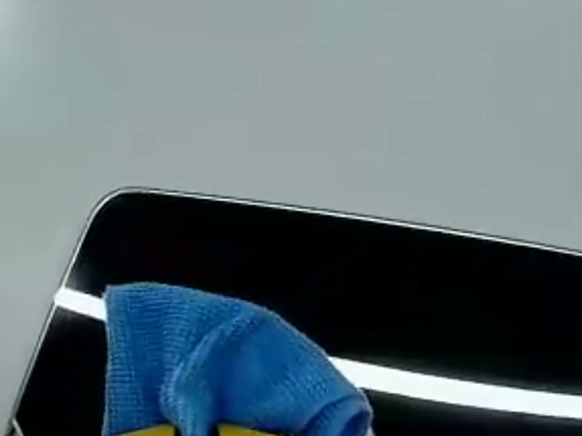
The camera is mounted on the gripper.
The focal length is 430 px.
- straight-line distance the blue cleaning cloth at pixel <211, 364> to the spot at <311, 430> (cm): 3.4
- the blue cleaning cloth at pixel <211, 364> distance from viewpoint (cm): 11.0
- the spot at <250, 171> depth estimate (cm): 18.0
